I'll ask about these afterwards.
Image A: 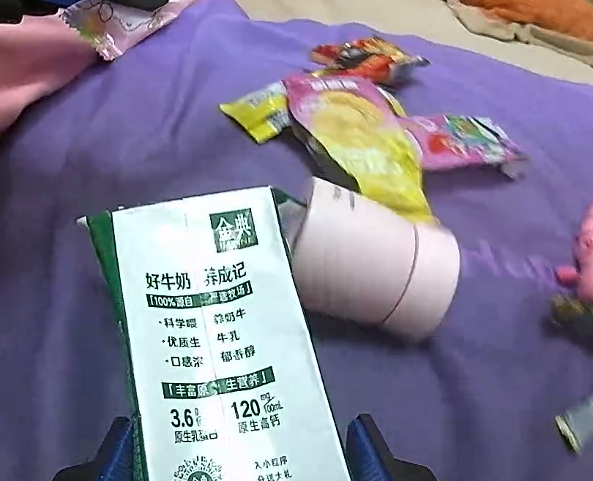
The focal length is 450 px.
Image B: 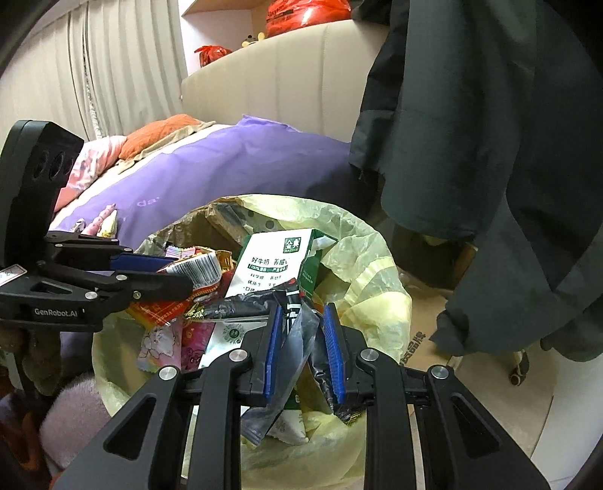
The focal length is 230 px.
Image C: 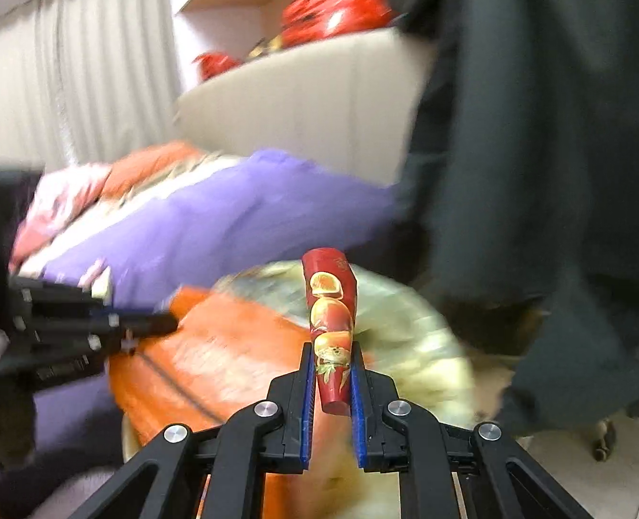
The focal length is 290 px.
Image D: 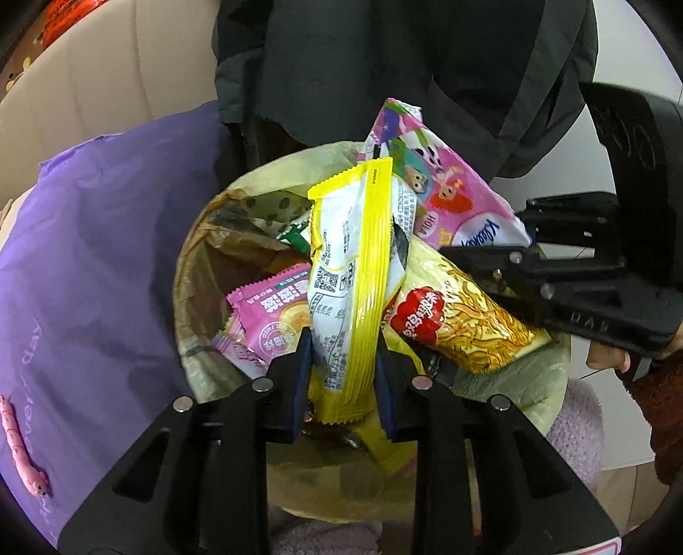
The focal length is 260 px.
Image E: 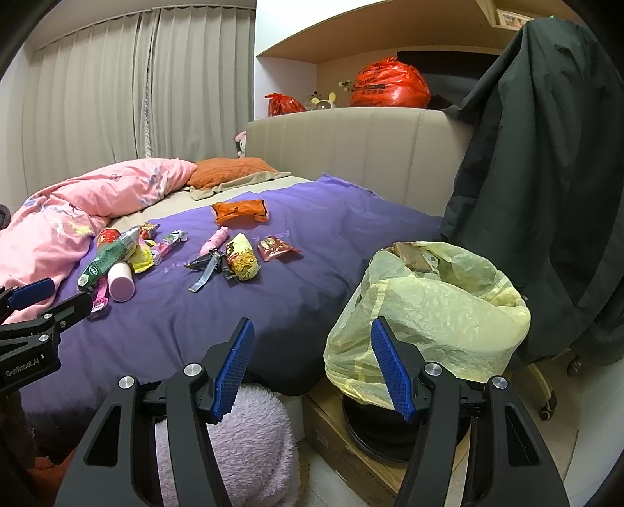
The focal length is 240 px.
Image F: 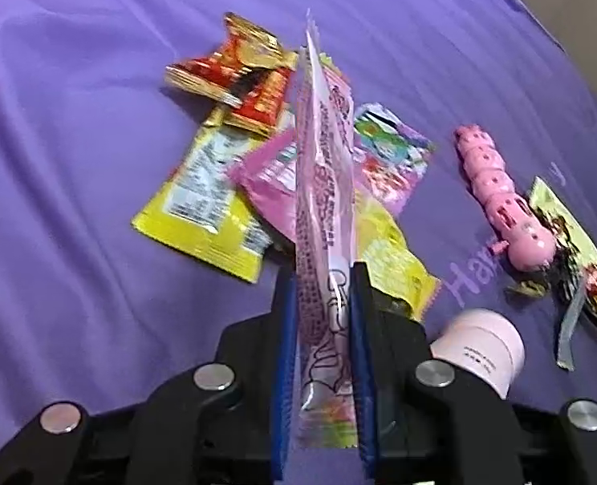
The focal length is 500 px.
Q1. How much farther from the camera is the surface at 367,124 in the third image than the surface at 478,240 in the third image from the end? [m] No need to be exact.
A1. 0.42 metres

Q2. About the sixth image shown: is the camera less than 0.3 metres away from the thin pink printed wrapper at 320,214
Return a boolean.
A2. True

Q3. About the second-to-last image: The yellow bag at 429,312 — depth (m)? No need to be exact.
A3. ~0.19 metres

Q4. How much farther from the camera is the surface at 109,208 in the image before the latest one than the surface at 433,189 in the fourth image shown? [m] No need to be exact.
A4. 0.49 metres

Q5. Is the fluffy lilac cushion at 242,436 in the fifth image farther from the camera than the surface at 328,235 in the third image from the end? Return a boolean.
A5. True

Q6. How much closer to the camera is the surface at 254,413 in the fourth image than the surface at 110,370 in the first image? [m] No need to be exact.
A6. 0.09 metres

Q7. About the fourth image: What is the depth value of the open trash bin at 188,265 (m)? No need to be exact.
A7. ~0.11 metres

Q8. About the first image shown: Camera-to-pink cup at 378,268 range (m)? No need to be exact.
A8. ~0.17 metres

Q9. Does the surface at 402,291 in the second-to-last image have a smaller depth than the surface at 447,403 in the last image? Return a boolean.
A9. False

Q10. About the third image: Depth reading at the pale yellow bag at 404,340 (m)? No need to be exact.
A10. ~0.19 metres

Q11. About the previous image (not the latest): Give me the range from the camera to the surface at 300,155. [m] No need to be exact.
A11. ~1.09 metres

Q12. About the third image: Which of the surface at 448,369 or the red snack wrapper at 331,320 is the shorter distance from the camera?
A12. The red snack wrapper at 331,320

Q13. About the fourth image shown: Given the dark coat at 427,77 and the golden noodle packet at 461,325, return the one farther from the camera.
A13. The dark coat

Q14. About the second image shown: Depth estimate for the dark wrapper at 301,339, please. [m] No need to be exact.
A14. ~0.11 metres

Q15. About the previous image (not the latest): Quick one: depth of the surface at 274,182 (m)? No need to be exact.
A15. ~1.02 metres

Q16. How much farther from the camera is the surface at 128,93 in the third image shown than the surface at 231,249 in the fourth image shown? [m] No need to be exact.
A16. 1.46 metres

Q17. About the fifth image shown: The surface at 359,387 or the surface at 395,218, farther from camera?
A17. The surface at 395,218

